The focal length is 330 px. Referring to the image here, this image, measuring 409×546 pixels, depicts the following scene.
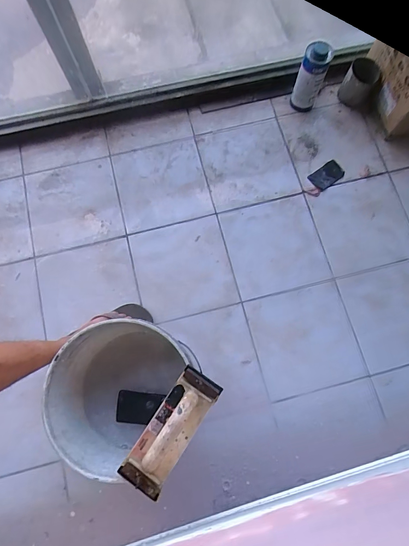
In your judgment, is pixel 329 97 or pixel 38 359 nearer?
pixel 38 359

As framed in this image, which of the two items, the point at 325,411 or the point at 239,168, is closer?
the point at 325,411

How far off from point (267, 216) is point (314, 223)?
0.154 meters

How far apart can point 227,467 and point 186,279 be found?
55.7cm

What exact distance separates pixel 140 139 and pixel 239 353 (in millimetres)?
804

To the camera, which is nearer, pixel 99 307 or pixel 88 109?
pixel 99 307

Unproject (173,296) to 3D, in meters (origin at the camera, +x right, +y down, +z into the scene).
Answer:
(-0.098, 0.076, 1.039)

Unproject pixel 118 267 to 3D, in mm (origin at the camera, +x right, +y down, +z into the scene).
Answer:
(-281, -19, 1067)

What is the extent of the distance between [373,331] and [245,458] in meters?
0.536

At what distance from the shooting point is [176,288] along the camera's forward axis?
104.5 cm

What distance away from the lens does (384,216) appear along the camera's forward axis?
1112mm

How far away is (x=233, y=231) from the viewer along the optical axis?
3.551 feet

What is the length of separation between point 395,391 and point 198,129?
3.487ft

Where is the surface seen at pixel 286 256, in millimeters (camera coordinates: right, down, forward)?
(269, -53, 1066)

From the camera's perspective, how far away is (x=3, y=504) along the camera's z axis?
0.913 m

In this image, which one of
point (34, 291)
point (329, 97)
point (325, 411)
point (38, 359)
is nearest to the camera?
point (38, 359)

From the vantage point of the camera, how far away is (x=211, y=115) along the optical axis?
1152 millimetres

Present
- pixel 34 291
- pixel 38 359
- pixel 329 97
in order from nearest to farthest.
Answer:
pixel 38 359 → pixel 34 291 → pixel 329 97

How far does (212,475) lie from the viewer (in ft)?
3.025

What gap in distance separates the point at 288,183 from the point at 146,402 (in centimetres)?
81.9

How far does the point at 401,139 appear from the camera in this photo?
109.5cm

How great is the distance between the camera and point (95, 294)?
1055 mm

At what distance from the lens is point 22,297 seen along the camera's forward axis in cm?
105.8
